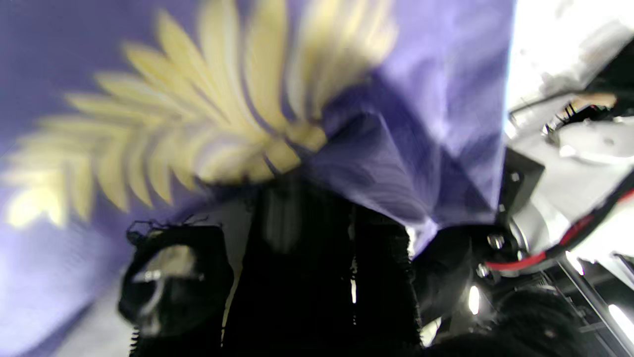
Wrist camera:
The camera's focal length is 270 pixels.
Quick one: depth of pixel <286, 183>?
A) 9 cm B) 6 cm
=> A
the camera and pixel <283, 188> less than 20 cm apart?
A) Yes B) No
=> A
